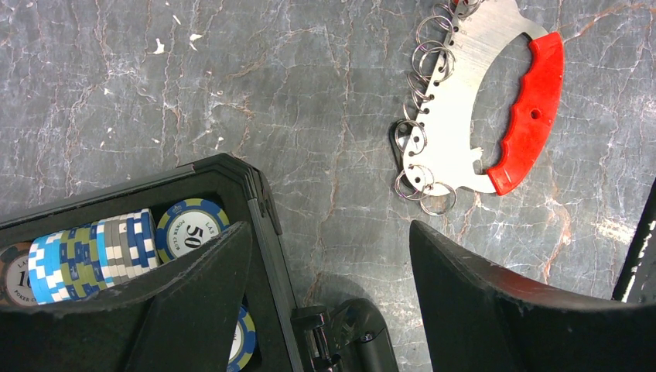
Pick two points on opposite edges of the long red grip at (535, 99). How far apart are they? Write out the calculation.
Real span ≈ 11.4 cm
Edges: (505, 193), (557, 33)
Span in the image = sqrt((557 - 505)^2 + (193 - 33)^2) = 168 px
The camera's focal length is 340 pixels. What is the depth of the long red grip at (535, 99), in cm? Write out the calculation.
Depth = focal length * real span / span in the image = 340 * 11.4 / 168 = 23.1 cm
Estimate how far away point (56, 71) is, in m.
0.224
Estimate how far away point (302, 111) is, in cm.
22.6
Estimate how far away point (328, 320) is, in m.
0.171
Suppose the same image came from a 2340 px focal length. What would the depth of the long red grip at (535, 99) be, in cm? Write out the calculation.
Depth = focal length * real span / span in the image = 2340 * 11.4 / 168 = 158.8 cm
